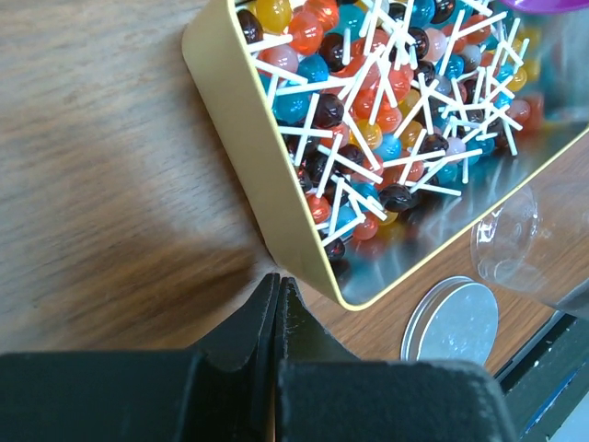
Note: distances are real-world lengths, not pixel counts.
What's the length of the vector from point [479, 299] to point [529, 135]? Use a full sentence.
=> Point [529, 135] lies at a distance from point [479, 299] of about 4.4 inches.
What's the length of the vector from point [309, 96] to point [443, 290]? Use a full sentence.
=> Point [443, 290] lies at a distance from point [309, 96] of about 6.2 inches.
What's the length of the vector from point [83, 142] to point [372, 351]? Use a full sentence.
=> Point [372, 351] lies at a distance from point [83, 142] of about 7.2 inches.
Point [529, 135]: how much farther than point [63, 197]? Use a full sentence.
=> Subtracting the depth of point [63, 197] from that of point [529, 135] gives 3.0 inches.
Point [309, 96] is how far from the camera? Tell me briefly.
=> From the lens, point [309, 96] is about 5.3 inches away.
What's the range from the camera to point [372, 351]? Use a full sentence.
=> The distance between the camera and point [372, 351] comes out to 8.5 inches.
